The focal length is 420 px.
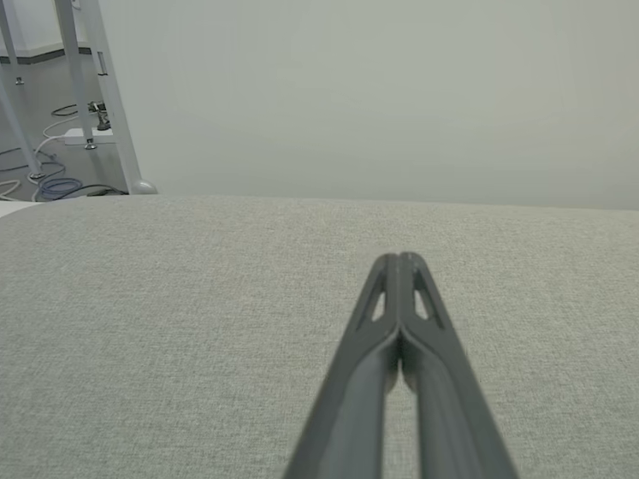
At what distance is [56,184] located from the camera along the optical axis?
138.5cm

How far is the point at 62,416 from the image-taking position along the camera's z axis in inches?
9.89

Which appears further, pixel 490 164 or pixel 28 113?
pixel 28 113

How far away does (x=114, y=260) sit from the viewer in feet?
1.236

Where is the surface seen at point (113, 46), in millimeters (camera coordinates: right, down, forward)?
(-303, -287, 662)

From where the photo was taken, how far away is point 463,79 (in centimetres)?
59.6

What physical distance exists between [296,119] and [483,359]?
0.514 metres

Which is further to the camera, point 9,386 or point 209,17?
point 209,17

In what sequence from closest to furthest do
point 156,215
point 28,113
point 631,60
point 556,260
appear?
point 556,260, point 156,215, point 631,60, point 28,113

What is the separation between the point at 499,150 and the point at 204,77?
18.70 inches

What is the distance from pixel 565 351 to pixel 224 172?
620mm

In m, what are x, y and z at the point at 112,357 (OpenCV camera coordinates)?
(-0.130, 0.075, 0.285)

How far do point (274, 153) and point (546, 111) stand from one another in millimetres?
440

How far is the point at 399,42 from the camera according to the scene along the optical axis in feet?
1.917

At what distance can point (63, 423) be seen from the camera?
24.8 centimetres

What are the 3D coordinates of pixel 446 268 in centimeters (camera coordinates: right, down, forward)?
(10.8, 2.4, 34.4)

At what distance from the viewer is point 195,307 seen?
0.319 meters

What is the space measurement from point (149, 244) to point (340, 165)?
0.384 metres

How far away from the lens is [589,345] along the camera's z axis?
0.870 ft

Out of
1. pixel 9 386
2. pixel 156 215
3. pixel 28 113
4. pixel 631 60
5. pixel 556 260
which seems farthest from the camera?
pixel 28 113

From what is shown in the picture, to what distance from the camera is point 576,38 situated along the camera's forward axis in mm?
536

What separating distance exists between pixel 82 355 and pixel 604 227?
1.583ft

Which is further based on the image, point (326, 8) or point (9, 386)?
point (326, 8)
